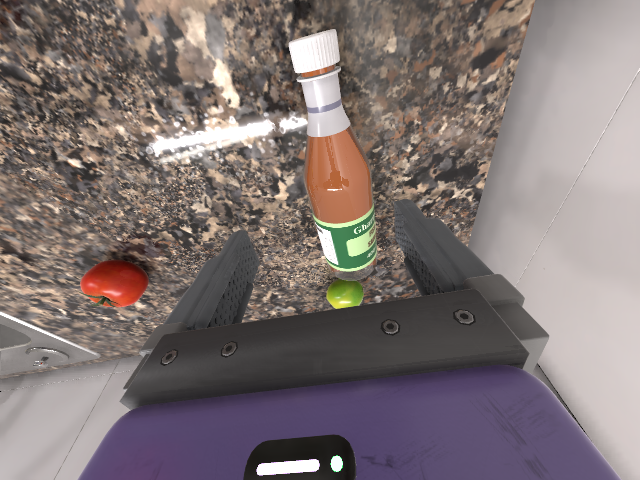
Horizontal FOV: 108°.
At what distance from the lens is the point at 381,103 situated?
20.2 centimetres

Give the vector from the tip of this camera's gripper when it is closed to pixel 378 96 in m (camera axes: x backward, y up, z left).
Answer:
(-0.045, 0.119, -0.049)

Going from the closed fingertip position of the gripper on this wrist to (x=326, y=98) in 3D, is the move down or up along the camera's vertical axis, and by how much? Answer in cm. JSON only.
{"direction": "up", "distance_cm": 9.3}

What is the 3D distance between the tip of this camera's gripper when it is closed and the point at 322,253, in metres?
0.174

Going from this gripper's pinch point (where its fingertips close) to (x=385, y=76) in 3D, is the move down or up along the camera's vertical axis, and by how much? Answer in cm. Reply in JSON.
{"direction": "up", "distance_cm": 12.9}

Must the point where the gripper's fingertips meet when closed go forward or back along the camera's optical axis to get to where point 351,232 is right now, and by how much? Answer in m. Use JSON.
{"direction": "forward", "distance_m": 0.065}

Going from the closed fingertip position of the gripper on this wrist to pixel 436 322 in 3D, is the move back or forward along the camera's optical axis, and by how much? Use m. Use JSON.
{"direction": "back", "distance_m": 0.097}

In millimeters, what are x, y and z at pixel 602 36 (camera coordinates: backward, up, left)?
(-186, 163, -226)

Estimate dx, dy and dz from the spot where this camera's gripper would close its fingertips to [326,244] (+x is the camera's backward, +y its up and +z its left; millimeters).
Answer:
(-89, -8, -6)

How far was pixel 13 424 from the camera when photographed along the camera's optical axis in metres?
0.473

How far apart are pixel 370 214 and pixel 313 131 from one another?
9.0 centimetres

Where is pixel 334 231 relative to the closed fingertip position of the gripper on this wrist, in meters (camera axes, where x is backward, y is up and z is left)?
(-0.066, 0.004, -0.013)

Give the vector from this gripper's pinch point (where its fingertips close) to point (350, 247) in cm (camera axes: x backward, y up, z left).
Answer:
(-7.8, -1.1, -2.9)

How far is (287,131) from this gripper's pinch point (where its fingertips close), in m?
0.117

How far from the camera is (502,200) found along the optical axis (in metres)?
0.342

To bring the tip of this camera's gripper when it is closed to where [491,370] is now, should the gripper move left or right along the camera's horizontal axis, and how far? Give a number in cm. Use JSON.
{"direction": "right", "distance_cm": 3.3}

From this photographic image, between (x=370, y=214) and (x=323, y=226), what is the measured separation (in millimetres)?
46

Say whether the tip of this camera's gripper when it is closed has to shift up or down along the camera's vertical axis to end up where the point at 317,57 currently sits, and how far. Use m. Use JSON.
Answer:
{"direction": "up", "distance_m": 0.107}

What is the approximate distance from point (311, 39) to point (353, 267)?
193 millimetres

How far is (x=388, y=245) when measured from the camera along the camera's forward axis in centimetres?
32.2
